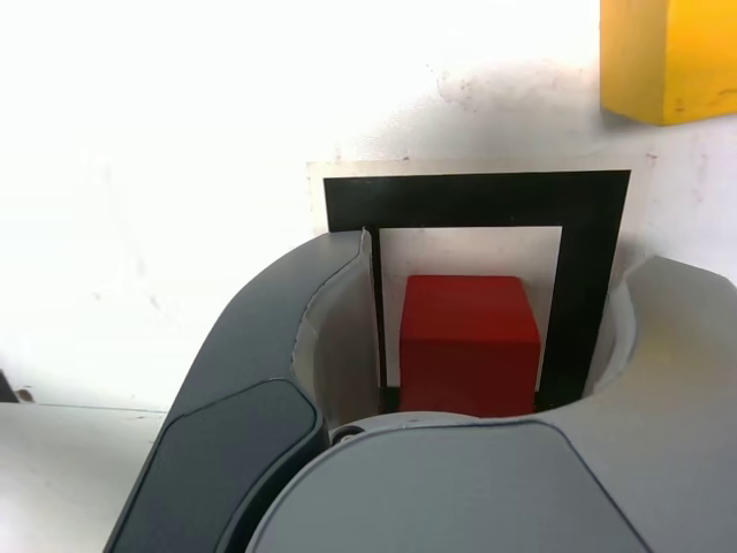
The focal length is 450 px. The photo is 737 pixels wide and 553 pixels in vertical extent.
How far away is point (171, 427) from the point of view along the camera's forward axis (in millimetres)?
70

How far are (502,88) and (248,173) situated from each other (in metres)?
0.086

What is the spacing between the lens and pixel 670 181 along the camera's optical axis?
0.451ft

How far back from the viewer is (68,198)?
16.8 cm

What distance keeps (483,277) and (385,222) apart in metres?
0.040

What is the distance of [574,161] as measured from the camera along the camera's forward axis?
13.9 cm

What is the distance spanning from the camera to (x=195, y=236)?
0.552ft

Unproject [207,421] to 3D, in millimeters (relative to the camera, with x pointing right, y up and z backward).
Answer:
(-25, -23, -70)

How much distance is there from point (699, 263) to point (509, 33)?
3.84 inches

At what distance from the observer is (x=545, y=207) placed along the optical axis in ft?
0.480

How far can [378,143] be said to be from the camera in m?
0.144

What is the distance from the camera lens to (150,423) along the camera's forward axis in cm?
21.8

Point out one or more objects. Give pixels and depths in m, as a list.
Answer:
- yellow cube (669, 58): 0.091 m
- red cube (470, 342): 0.125 m

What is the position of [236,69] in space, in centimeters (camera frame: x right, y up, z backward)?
(-4.0, 6.5, -14.0)

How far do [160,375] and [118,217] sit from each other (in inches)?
2.96

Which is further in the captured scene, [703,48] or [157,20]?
[157,20]

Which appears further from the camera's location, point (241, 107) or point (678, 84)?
point (241, 107)

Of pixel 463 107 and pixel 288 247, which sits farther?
pixel 288 247
